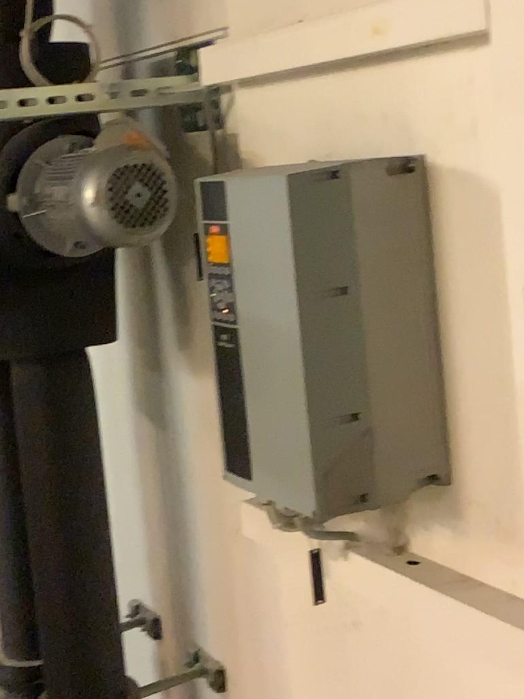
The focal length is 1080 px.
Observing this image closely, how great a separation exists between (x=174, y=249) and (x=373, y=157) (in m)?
0.72

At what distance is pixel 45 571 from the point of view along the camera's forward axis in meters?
2.05

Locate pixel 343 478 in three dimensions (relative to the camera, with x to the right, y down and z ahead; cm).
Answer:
(9, 15, 133)

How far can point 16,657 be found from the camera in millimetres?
2250

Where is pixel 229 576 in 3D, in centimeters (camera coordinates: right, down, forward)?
(-6, 43, 213)

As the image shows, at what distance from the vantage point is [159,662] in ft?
6.98

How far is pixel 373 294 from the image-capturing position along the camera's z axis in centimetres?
130

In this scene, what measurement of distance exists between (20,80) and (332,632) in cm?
102

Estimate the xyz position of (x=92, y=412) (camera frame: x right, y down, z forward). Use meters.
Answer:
(-0.35, 0.13, 2.24)

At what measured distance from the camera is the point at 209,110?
187 centimetres

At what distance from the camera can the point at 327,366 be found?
4.27 ft

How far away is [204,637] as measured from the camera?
90.0 inches

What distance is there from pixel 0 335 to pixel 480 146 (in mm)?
970

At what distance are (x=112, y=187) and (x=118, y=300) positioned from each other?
771 mm

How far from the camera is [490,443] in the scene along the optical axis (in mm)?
1336

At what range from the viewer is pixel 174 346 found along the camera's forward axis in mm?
2176
